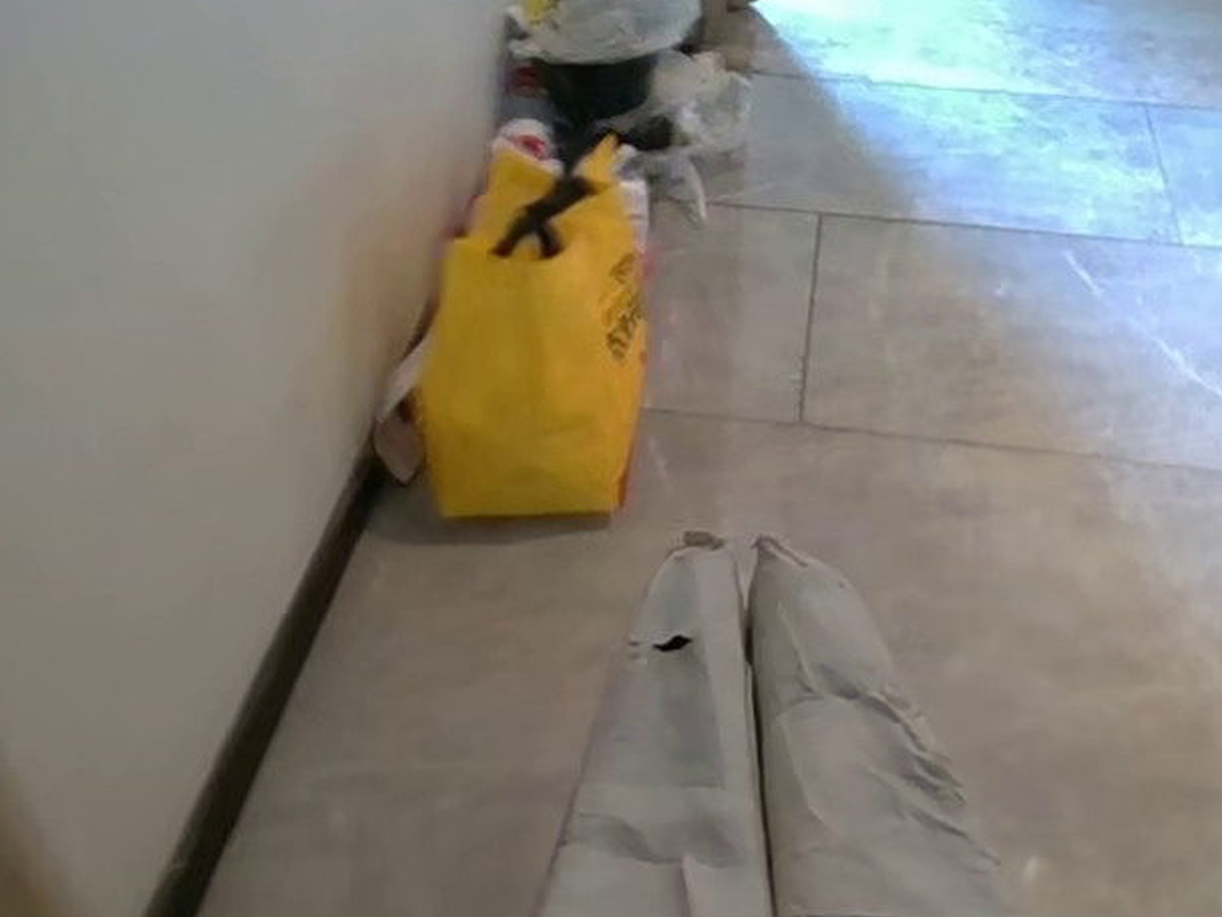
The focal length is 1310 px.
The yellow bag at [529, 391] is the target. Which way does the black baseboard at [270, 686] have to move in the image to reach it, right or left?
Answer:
right
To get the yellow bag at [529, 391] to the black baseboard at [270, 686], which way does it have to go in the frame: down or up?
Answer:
down
